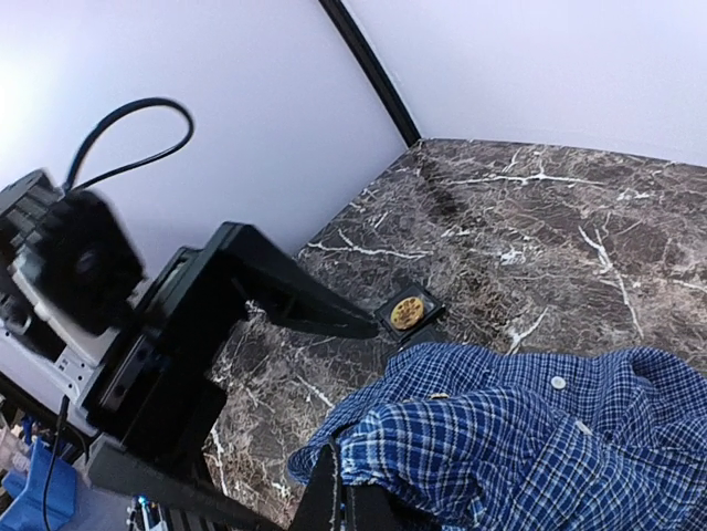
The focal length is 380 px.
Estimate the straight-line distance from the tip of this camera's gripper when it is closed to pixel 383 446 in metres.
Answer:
0.01

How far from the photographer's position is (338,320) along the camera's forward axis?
164mm

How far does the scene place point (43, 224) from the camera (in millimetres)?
84

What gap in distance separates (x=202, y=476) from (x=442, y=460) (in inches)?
18.29

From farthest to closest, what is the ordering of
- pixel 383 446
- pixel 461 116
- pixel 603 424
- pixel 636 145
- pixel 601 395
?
pixel 461 116
pixel 636 145
pixel 601 395
pixel 603 424
pixel 383 446

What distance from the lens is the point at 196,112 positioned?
588mm

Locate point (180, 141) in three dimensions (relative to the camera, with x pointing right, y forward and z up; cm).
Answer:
(-28.1, 58.7, 21.6)

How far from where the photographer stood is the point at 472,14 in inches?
18.55

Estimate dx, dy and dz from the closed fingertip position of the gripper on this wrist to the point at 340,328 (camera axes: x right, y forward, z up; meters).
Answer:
(-0.002, 0.073, 0.025)

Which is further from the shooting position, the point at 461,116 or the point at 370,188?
the point at 370,188

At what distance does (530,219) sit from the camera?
1.468 feet

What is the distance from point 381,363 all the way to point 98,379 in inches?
13.03

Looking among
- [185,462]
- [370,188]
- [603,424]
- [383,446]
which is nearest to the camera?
[383,446]

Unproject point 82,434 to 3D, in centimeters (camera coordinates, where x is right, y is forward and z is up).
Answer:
(-56.7, 63.0, -36.3)

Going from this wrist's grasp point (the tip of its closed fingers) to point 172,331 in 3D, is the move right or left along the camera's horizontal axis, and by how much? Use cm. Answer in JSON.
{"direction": "left", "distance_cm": 7.3}

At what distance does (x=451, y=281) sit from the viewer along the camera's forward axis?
455 millimetres

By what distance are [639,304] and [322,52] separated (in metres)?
0.69

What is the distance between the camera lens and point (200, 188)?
626mm

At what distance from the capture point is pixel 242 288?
177mm

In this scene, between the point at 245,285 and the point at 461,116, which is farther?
the point at 461,116

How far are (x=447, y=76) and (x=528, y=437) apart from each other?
2.160 ft

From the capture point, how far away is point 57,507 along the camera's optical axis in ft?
1.56

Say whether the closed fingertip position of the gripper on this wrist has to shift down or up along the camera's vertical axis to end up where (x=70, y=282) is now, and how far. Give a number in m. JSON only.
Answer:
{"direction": "up", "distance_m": 0.047}

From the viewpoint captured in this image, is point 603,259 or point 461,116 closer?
point 603,259

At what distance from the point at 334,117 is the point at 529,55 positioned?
401 millimetres

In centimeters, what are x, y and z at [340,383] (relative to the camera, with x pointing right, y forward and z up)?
(-0.3, 43.5, -13.8)

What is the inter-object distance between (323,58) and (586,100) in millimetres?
496
